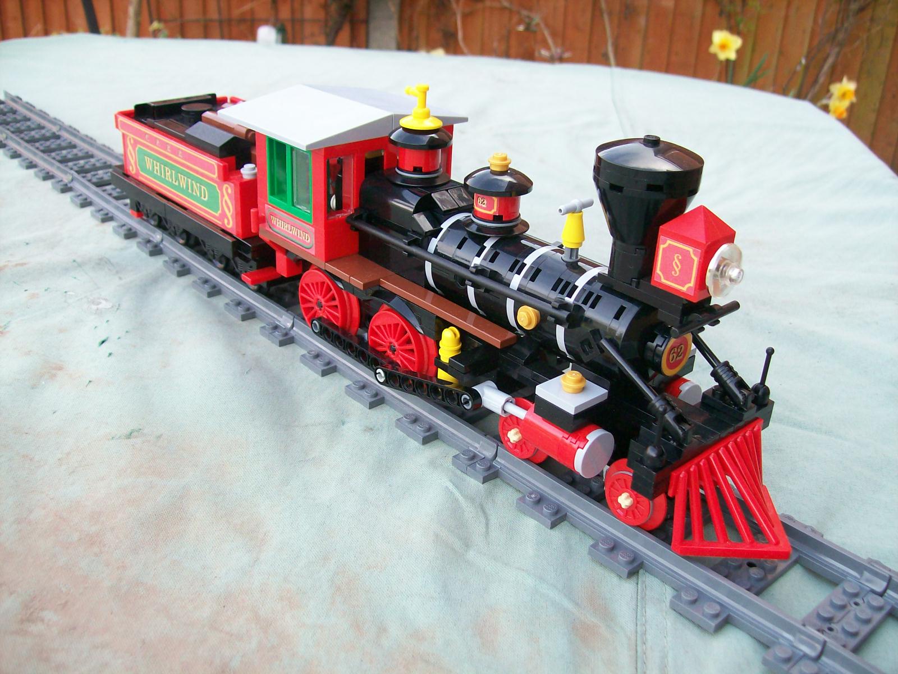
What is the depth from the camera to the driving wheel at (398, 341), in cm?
36.3
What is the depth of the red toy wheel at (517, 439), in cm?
32.1
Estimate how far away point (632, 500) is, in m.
0.287
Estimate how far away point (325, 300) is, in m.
0.391
